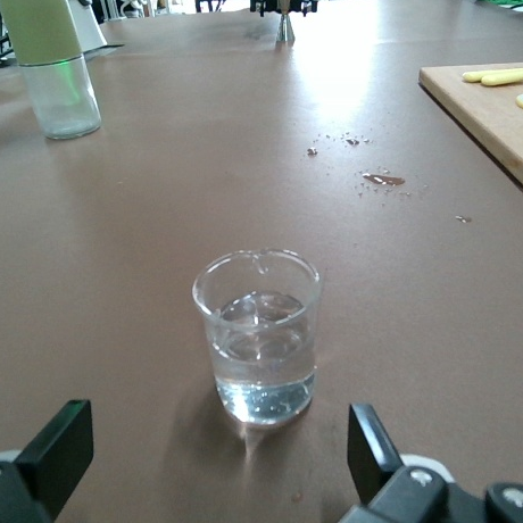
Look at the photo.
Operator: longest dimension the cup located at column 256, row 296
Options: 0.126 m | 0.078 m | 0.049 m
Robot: 0.078 m
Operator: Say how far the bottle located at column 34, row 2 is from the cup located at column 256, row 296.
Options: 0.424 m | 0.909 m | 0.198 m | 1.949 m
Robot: 0.424 m
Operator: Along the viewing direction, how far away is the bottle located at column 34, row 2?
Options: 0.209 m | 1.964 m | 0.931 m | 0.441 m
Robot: 0.441 m
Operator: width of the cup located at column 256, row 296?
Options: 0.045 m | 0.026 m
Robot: 0.045 m
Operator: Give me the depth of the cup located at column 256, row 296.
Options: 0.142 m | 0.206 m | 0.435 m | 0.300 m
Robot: 0.206 m
